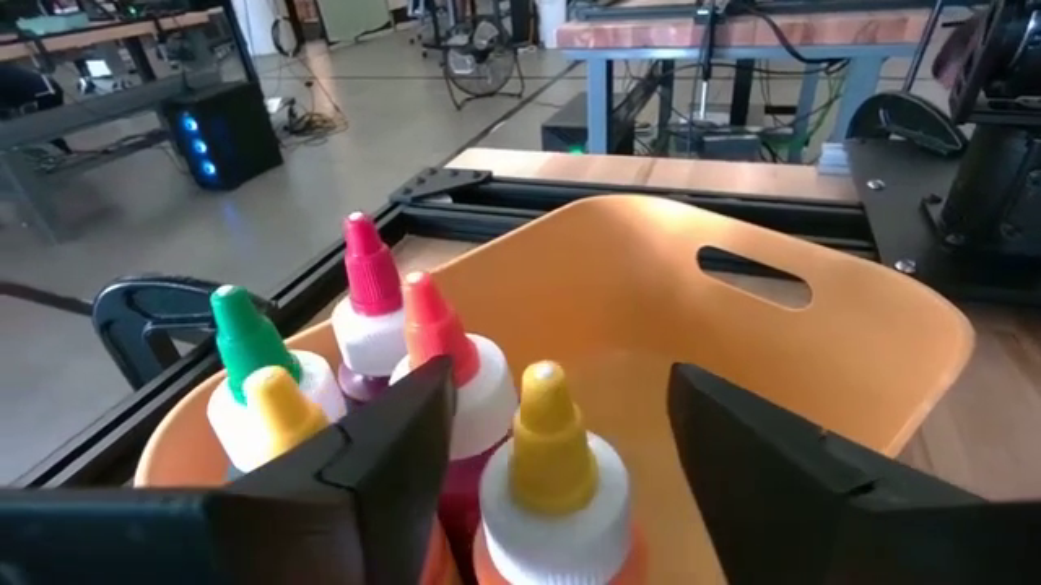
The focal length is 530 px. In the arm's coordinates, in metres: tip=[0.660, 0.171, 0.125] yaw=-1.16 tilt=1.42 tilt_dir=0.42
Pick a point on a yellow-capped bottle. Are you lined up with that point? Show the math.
Yellow-capped bottle: at (552, 473)
Going straight down, the gripper lands: below the picture
Offset right in the picture ≈ -0.005 m
Offset up in the picture ≈ -0.027 m (measured in the arm's xy plane; from this camera angle, the point appears above the landing spot)
Picture right, in the arm's axes = (cos(yaw), sin(yaw)) = (cos(-1.16), sin(-1.16)) = (0.399, -0.917)
Picture up, in the arm's axes = (-sin(yaw), cos(yaw)) = (0.917, 0.399)
Move = offset right × picture right + offset up × picture up = -0.005 × (0.399, -0.917) + (-0.027) × (0.917, 0.399) = (-0.027, -0.006) m
Target = tip + move = (0.660, 0.171) + (-0.027, -0.006) = (0.633, 0.165) m
Distance to move = √((-0.027)² + (-0.006)²) = 0.028 m
Lined up (within 0.02 m)? 0.028 ≥ 0.02, so no
